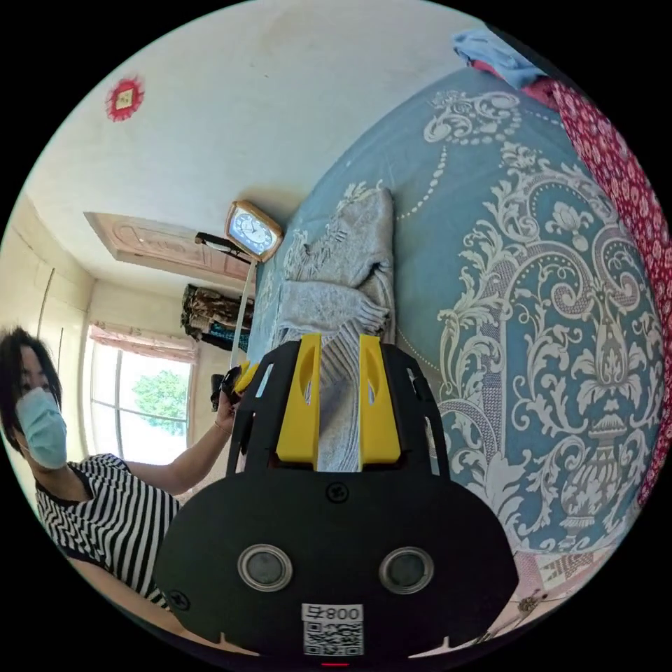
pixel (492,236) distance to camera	6 in
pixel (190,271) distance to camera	67 in
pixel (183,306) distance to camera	77 in
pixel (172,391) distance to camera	94 in
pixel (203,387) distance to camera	102 in
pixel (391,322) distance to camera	10 in
